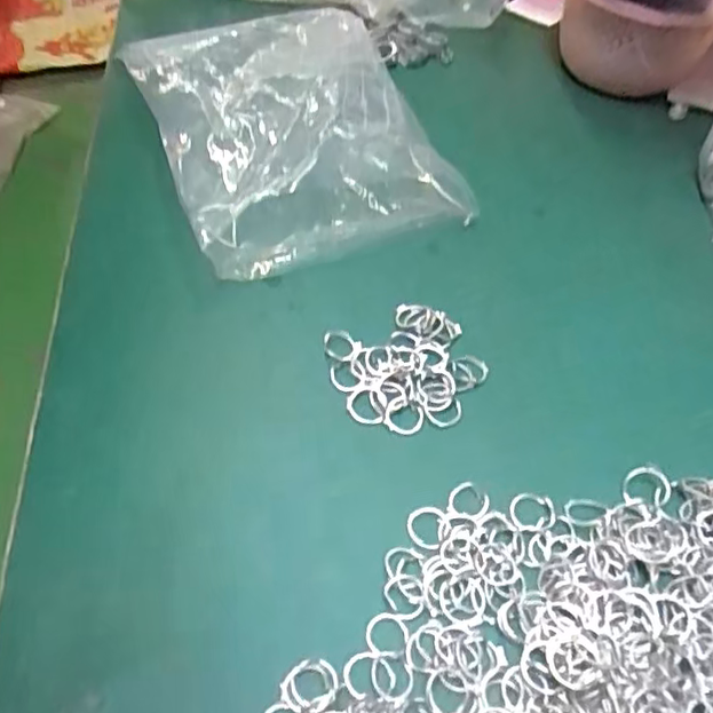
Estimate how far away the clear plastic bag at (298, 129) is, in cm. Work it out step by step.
Opposite edges: (118, 54), (477, 213)
Physical span ≈ 28.1 cm
Span in the image = sqrt((477 - 118)^2 + (213 - 54)^2) = 393 px
Focal length ≈ 710 px
Depth = focal length * physical span / span in the image = 710 * 28.1 / 393 = 50.8 cm
